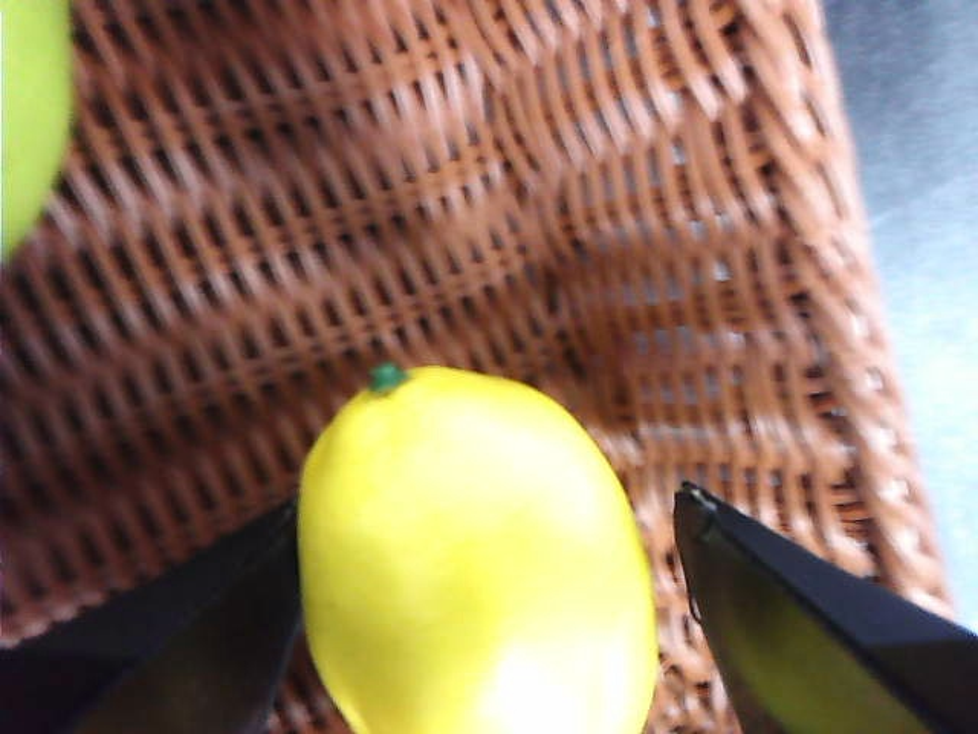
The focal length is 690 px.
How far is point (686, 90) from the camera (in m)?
0.12
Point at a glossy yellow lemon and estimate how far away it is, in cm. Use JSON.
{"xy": [474, 566], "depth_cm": 9.9}
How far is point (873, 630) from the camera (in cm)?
8.0
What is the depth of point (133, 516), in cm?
12.8
